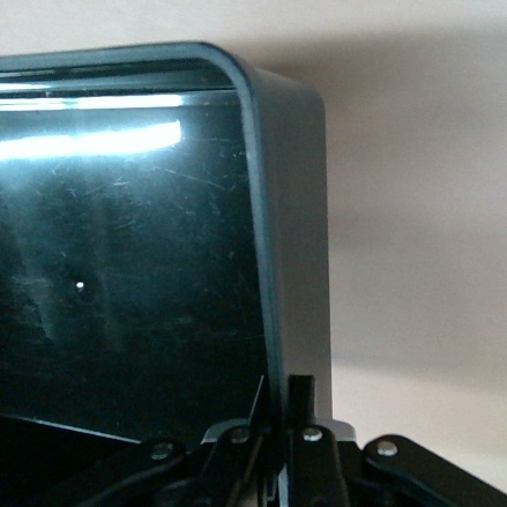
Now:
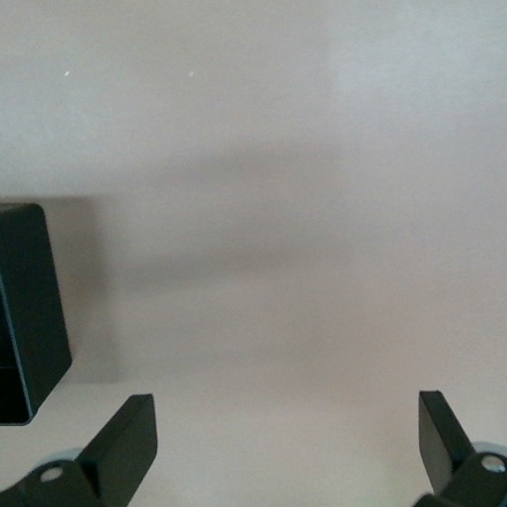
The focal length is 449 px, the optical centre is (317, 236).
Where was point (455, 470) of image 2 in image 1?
on the gripper
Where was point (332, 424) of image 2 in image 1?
hidden
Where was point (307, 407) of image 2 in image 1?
hidden
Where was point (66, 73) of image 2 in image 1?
out of view
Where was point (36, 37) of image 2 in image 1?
out of view
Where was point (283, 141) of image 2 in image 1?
[447, 48]
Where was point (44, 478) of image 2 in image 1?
on the gripper
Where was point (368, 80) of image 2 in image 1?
out of view
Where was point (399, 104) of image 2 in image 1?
out of view
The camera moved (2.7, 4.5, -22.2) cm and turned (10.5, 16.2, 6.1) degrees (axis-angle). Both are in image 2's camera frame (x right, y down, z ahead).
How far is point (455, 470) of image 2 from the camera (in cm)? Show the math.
Same point in image 1: it moves with the camera, so can't triangulate
Depth ~ 11.2 cm
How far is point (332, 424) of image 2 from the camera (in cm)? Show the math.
Same point in image 1: hidden, so can't triangulate
Depth ~ 61.0 cm
